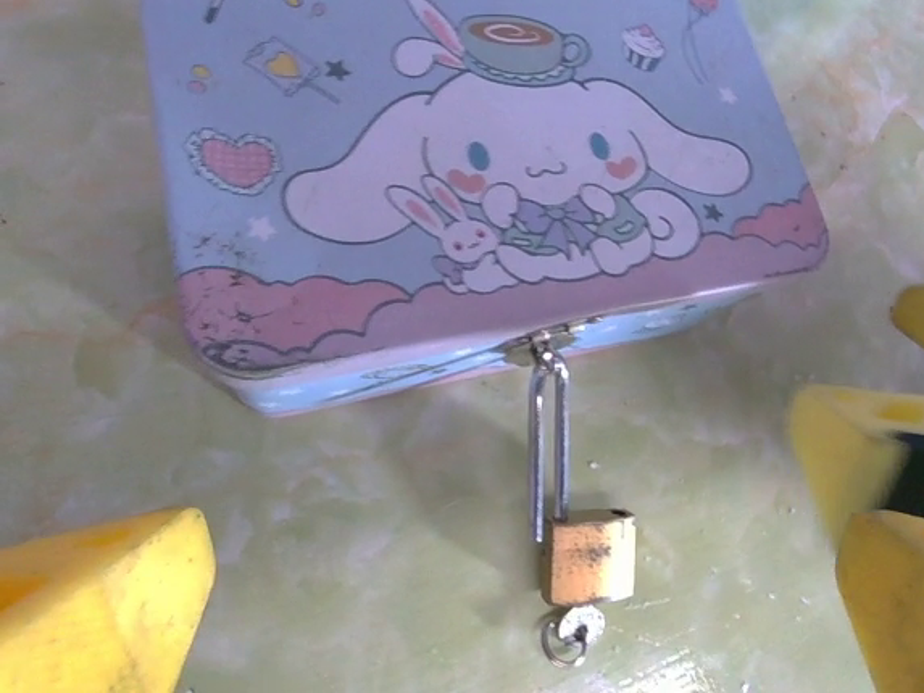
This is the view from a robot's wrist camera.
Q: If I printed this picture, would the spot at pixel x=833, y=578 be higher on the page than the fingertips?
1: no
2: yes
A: 1
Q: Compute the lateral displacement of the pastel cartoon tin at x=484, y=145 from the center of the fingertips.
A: left 1.1 centimetres
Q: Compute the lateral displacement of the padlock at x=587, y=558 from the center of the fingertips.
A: right 2.0 centimetres
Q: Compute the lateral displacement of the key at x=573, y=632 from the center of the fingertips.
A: right 1.6 centimetres
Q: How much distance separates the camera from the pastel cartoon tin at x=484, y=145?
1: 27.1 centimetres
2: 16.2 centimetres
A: 2
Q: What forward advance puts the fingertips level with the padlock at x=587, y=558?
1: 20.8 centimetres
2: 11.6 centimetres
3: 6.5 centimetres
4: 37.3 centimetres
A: 3
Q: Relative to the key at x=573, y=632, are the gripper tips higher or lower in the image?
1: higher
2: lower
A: 1
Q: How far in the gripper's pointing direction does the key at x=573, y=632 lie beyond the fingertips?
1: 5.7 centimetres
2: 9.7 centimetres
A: 1
